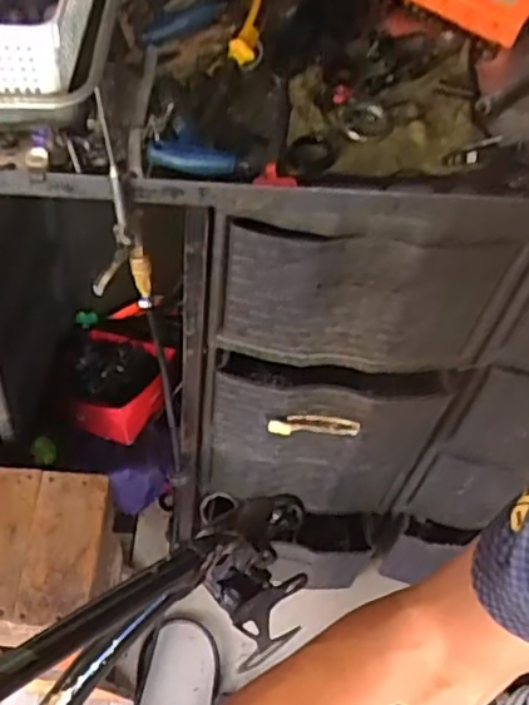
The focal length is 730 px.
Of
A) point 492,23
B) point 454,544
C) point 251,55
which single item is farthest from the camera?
point 454,544

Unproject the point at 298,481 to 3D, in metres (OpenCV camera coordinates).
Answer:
(0.054, 0.219, 1.226)

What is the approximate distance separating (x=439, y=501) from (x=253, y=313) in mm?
513

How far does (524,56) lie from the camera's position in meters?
0.942

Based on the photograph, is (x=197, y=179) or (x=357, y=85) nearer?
(x=197, y=179)

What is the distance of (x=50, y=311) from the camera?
1.367m

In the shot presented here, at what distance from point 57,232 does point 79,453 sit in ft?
1.306

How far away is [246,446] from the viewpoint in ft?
3.574

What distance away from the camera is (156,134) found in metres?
0.801

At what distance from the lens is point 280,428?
996mm

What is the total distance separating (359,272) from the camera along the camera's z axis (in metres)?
0.873

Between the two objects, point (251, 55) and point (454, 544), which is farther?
point (454, 544)

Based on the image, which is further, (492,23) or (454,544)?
(454,544)

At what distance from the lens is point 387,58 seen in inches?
36.81

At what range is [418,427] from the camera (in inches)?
41.87

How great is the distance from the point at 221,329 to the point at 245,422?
15.0 centimetres

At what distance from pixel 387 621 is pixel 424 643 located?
2.2cm

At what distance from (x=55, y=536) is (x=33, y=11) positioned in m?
0.621

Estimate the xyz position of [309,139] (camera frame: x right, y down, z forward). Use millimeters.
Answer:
(36, -203, 834)

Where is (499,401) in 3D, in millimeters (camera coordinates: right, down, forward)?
(296, 76, 1029)

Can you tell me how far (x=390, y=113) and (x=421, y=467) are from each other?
0.533 m

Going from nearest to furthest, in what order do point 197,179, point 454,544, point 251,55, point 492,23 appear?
point 197,179 < point 251,55 < point 492,23 < point 454,544

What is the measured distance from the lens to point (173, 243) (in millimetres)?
1426
